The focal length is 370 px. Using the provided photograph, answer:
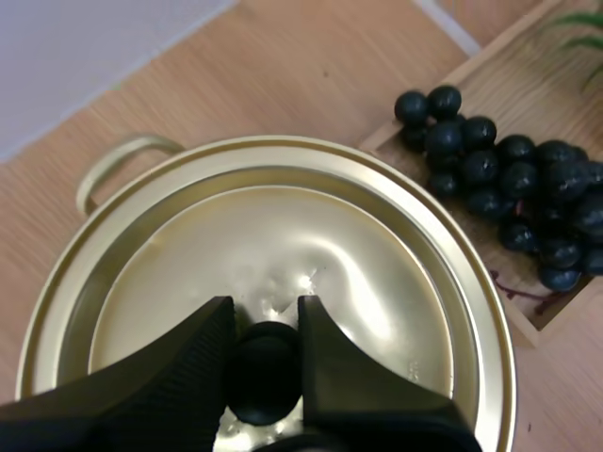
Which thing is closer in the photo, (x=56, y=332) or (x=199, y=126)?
(x=56, y=332)

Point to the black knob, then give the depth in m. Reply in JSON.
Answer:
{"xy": [261, 377], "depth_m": 0.108}

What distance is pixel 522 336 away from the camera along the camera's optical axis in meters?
0.21

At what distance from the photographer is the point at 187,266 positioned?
0.15m

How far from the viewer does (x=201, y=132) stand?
0.824 ft

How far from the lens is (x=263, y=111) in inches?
10.08

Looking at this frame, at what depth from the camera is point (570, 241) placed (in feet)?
0.65

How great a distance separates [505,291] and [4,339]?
0.31m

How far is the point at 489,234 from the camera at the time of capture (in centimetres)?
23.6

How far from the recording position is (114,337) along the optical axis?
14.8 centimetres

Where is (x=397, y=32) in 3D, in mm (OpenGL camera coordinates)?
(66, 144, -272)

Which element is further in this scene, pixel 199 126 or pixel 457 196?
pixel 199 126

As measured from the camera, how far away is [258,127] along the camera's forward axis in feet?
0.83

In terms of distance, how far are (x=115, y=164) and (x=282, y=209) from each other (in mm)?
71

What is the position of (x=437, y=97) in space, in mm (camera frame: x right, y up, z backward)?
(78, 77, -218)

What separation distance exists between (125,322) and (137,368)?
0.286 feet

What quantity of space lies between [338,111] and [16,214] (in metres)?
0.22

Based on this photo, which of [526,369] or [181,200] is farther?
[526,369]
